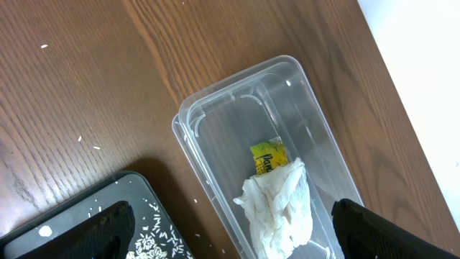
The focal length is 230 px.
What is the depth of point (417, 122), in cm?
40.9
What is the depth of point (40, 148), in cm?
26.5
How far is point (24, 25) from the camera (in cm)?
26.6
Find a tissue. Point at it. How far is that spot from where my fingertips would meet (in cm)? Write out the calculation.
Where the fingertips would meet: pixel (228, 212), depth: about 9.5 cm
Tissue: pixel (274, 201), depth: about 29.7 cm
Forward = object depth - fingertip depth = 29.7 - 9.5 = 20.2 cm
Right of the fingertips: about 5.6 cm
Down from the fingertips: about 5.7 cm
Distance = sqrt(forward^2 + right^2 + down^2) = sqrt(20.2^2 + 5.6^2 + 5.7^2) = 21.7 cm
